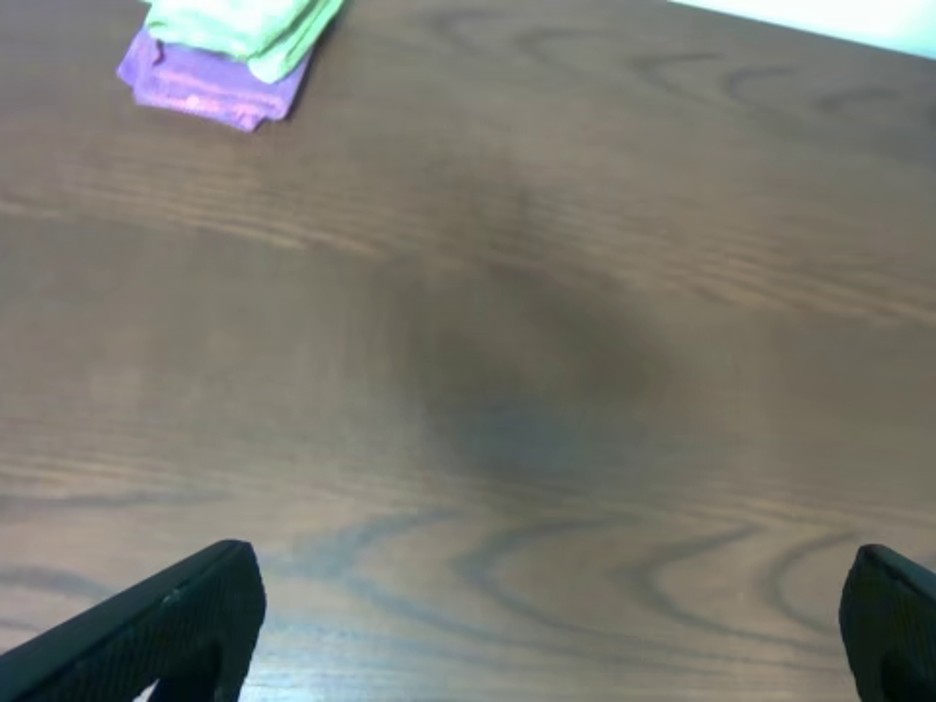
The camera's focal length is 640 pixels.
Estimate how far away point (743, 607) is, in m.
0.435
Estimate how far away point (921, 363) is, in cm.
54.6
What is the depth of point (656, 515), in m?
0.447
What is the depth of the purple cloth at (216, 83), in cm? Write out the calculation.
Actual span: about 13.4 cm
Edge pixels: (120, 67), (293, 96)
Apparent span = sqrt((293 - 120)^2 + (96 - 67)^2) = 175 px
Depth = focal length * actual span / apparent span = 640 * 13.4 / 175 = 49.0 cm
